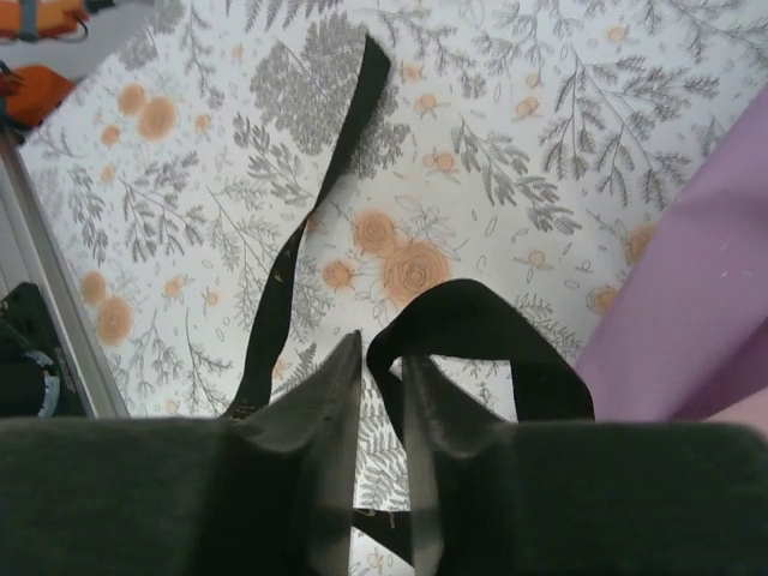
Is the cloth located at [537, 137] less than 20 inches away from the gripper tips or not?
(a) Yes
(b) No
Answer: a
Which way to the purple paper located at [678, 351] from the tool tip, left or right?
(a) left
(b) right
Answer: b
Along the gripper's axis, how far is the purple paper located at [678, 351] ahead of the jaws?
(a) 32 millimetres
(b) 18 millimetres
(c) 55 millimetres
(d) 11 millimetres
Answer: a
